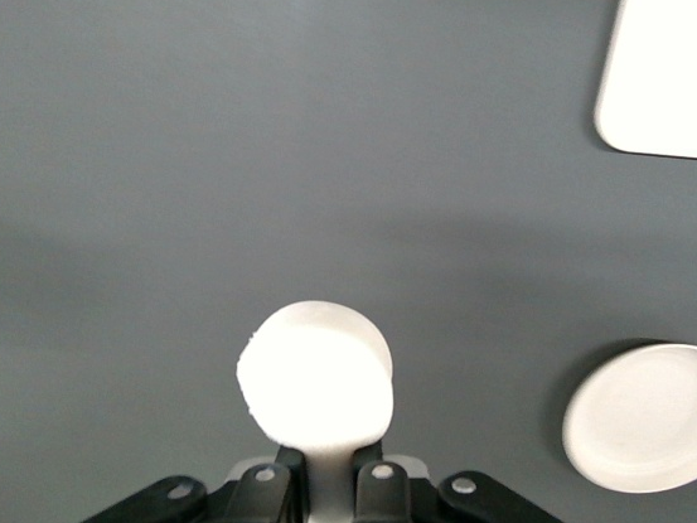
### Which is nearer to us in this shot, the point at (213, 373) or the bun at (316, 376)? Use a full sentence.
The point at (213, 373) and the bun at (316, 376) differ in depth, and the closer of them is the bun at (316, 376).

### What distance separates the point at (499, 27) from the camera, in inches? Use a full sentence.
In this image, the depth of the point at (499, 27) is roughly 16.6 in.

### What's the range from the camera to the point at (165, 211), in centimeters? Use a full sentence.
The estimated depth of the point at (165, 211) from the camera is 49.0 cm.

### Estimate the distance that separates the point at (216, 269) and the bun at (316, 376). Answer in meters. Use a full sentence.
distance from the point at (216, 269) to the bun at (316, 376) is roughly 0.396 m

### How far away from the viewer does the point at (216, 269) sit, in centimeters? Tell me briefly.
The depth of the point at (216, 269) is 50.7 cm.

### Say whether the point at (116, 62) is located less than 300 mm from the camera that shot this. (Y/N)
N.

